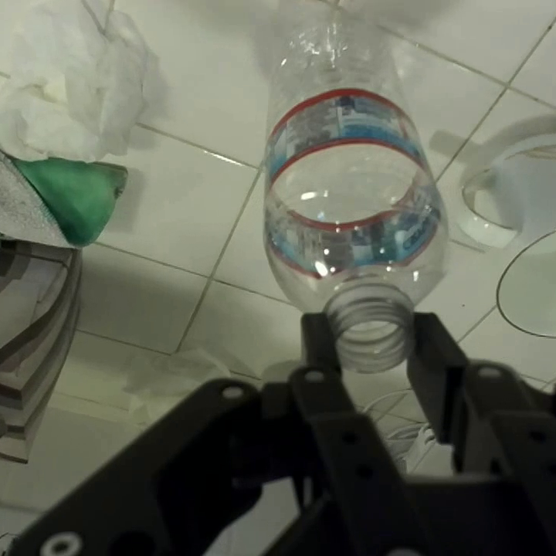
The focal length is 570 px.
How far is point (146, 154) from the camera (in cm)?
37.5
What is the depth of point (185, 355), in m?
0.523
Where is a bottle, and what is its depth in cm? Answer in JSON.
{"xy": [349, 247], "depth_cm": 18.1}
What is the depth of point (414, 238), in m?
0.183
